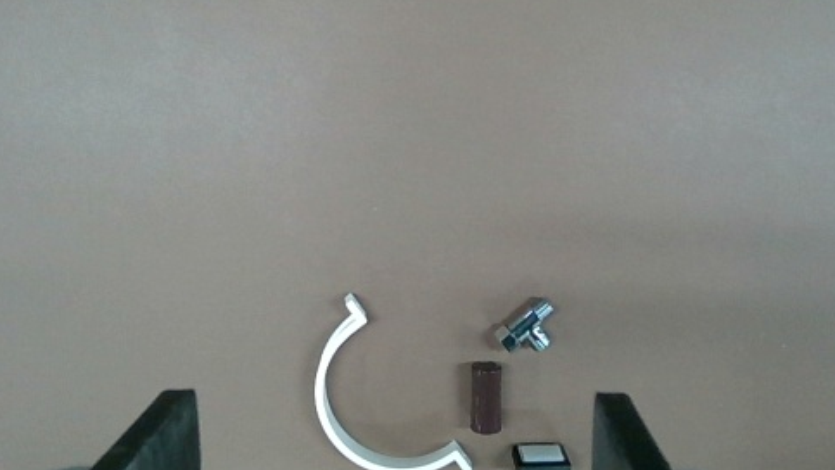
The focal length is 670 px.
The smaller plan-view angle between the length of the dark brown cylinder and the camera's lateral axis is 89°.
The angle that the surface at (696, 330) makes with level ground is 0°.
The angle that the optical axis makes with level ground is 82°.
